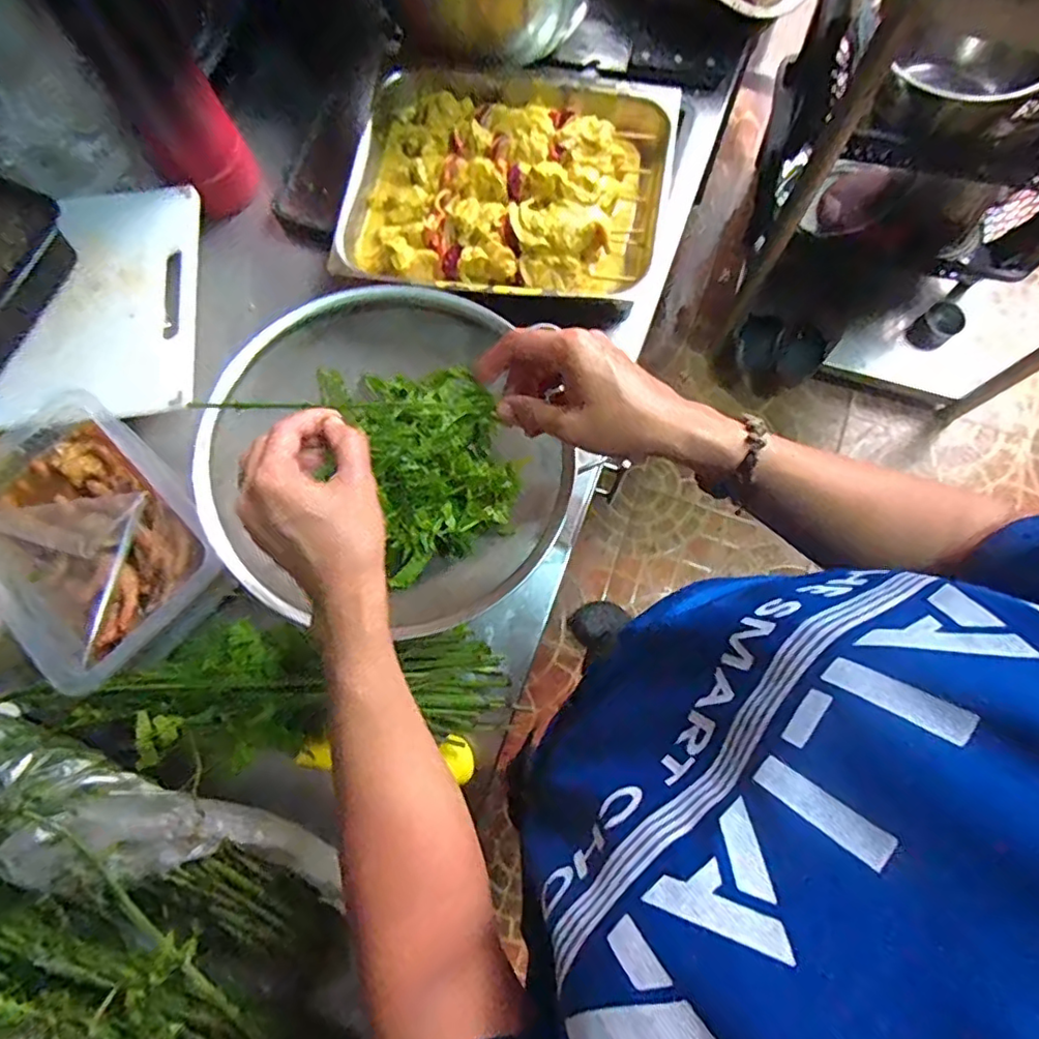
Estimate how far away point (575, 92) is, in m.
0.514
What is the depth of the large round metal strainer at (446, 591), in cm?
47.0
